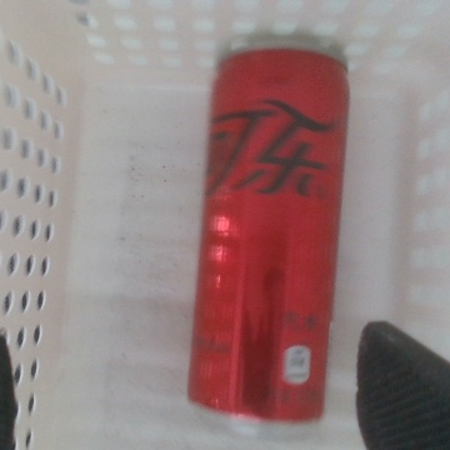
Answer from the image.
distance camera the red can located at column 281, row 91 Estimated at 8.4 in.
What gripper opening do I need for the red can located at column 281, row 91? About 2.0 in, judging by the image.
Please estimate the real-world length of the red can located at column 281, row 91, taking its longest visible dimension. About 5.6 in.
